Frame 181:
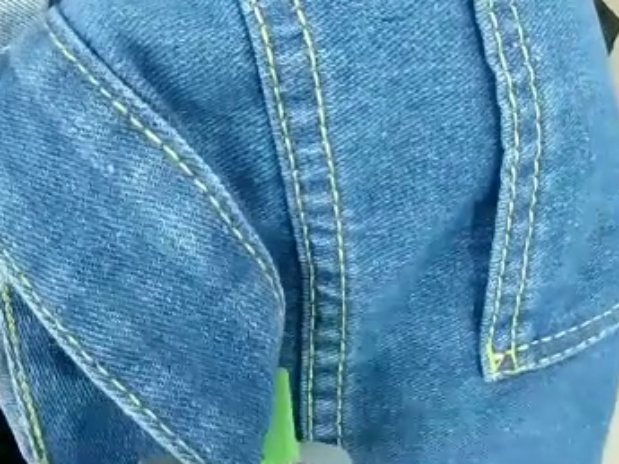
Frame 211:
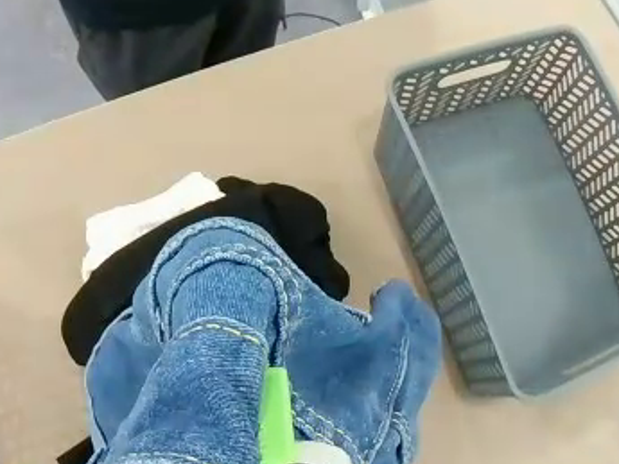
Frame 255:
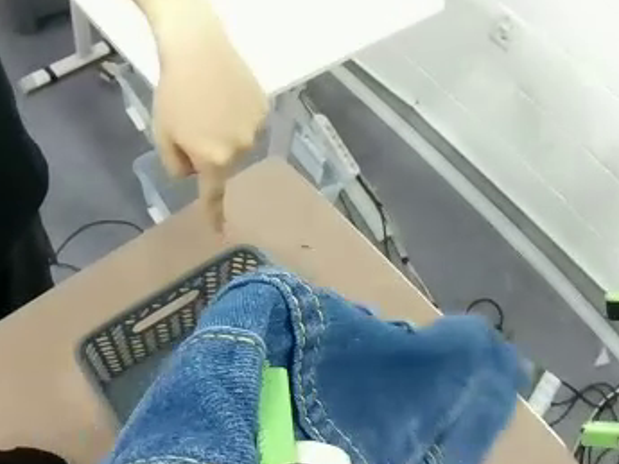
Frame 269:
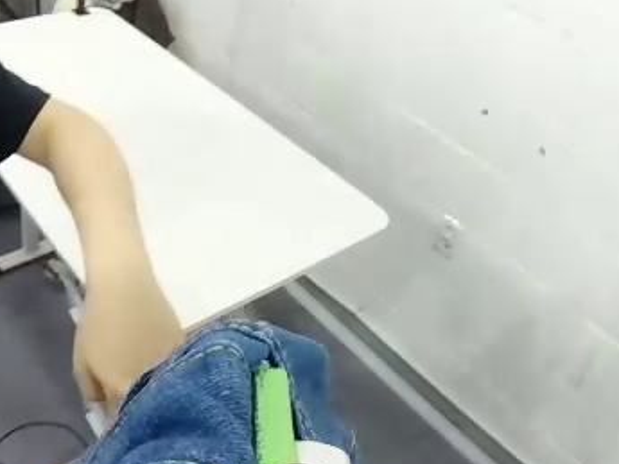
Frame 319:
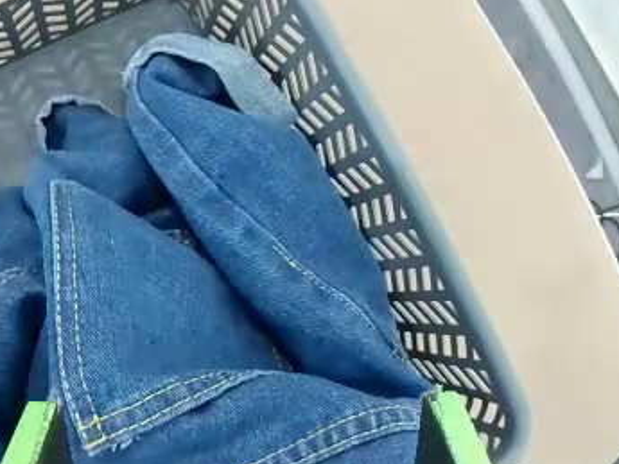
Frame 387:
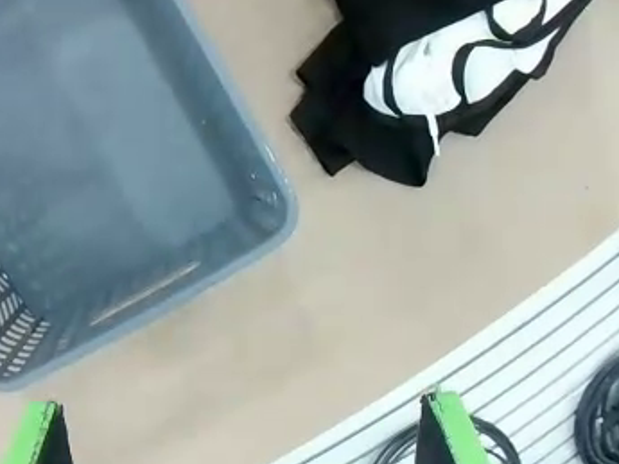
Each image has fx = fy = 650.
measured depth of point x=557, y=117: 52.9 cm
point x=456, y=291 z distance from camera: 53.2 cm
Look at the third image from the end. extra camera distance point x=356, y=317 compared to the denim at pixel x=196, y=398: 208.2 cm
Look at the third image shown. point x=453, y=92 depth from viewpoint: 199.1 cm
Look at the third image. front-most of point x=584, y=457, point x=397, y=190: Point x=584, y=457
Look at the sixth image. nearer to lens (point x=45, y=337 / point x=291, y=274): Point x=45, y=337
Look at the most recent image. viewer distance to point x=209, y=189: 47.8 cm
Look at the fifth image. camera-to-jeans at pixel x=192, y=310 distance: 25.4 cm
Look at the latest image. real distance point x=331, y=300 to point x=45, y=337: 22.0 cm
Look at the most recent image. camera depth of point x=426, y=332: 53.2 cm
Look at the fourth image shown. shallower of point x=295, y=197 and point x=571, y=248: Point x=295, y=197
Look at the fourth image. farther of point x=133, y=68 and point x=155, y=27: Point x=155, y=27
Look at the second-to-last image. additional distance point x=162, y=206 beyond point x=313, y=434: 7.1 cm
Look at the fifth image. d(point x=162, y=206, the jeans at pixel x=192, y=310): 5.9 cm
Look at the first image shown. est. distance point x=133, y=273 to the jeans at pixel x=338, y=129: 4.7 cm
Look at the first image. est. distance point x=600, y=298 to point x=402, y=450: 6.3 cm
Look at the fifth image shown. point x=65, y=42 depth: 33.8 cm
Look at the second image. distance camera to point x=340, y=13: 175.8 cm
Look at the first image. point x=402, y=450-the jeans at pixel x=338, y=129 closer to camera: The jeans at pixel x=338, y=129
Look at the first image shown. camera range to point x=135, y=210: 11.5 cm
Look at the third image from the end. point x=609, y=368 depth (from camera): 156.3 cm
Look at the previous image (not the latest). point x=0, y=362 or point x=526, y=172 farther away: Point x=526, y=172
